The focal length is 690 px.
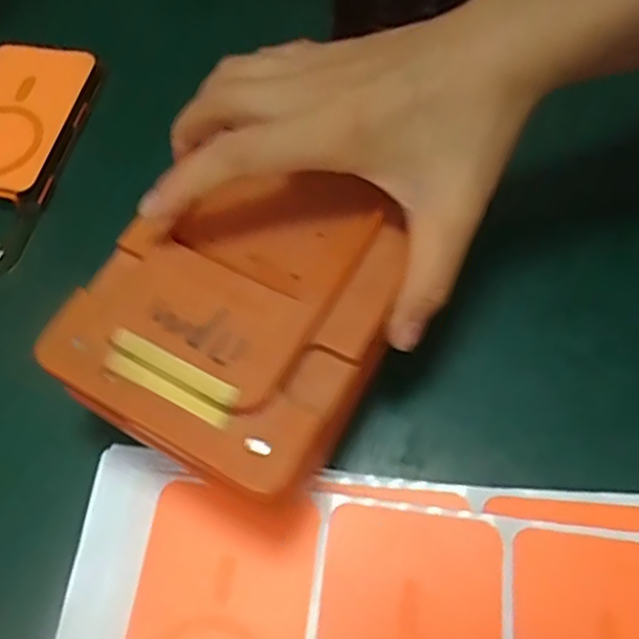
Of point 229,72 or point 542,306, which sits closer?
point 229,72

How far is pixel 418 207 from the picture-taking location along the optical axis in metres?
0.265

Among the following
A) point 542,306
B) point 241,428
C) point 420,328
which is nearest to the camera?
point 241,428

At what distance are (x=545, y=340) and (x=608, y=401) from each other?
0.135ft

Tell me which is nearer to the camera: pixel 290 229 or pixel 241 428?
pixel 241 428

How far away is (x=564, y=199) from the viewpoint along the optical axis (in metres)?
0.383

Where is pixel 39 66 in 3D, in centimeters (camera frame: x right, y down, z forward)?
(-17.5, -15.8, 41.6)

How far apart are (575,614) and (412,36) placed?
23.3 cm

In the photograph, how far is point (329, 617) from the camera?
276 mm

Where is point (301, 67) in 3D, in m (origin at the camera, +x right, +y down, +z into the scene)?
(-0.008, -0.105, 0.282)

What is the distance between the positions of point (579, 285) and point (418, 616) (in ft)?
0.606

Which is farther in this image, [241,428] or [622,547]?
[622,547]

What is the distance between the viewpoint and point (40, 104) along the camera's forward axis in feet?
1.319

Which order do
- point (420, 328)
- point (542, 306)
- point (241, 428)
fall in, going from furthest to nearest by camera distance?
point (542, 306), point (420, 328), point (241, 428)

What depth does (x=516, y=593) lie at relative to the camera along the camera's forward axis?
0.278 m

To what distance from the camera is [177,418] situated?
0.252 meters

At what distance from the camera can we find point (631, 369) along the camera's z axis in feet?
1.083

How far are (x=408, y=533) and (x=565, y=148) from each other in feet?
0.756

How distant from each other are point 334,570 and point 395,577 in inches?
0.95

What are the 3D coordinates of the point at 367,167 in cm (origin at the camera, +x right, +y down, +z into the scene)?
(1.8, -5.8, 26.2)

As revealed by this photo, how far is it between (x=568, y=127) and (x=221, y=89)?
202mm

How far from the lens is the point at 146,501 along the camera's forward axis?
298 millimetres

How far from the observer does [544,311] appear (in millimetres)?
354
